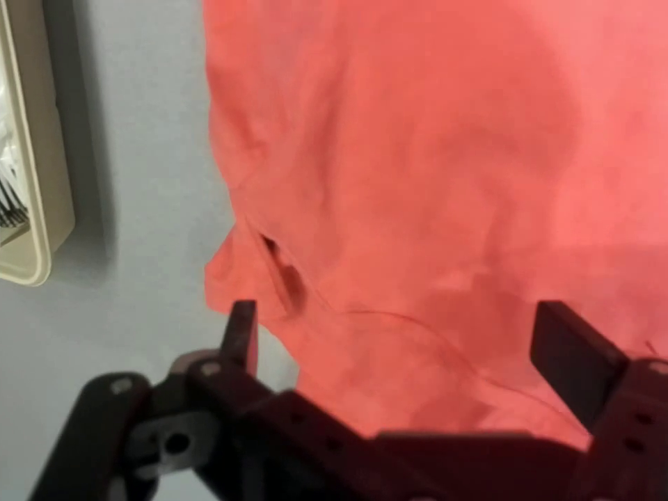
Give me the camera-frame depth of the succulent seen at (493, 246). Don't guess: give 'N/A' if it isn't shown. N/A
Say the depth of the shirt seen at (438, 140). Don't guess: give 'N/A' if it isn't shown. 224 millimetres.
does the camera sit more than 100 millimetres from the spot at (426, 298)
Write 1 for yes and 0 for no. 1
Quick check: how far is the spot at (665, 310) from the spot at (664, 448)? 147 millimetres.
